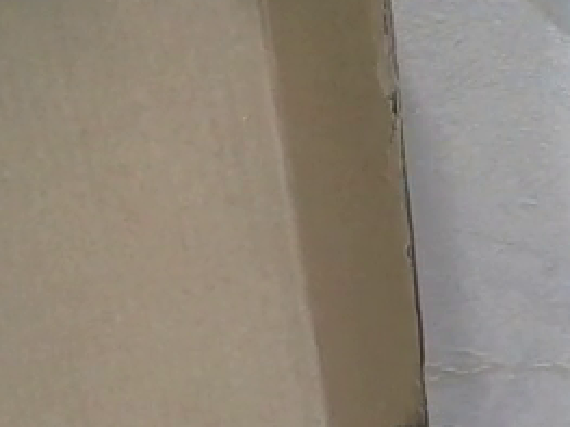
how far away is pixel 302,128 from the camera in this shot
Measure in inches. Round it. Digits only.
8
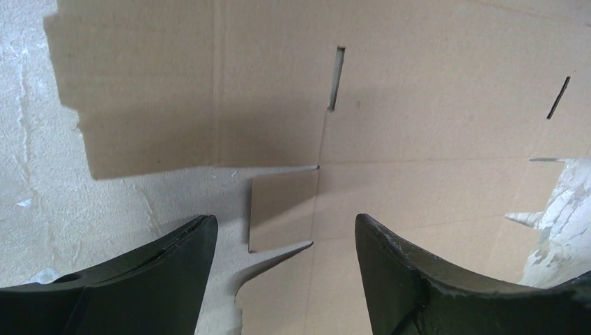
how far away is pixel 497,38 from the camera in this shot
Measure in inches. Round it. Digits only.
7
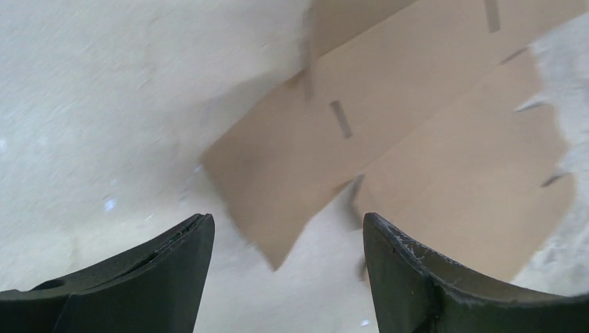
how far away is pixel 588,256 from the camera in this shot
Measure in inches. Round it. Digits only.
16
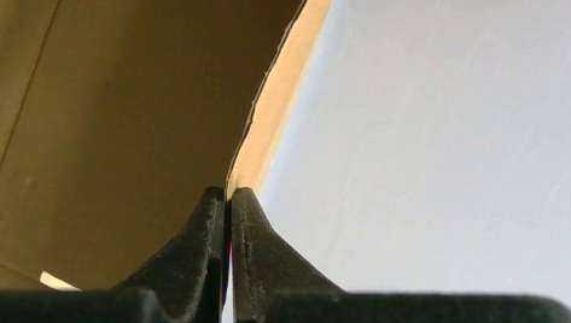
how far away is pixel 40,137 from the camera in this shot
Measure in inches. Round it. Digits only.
8
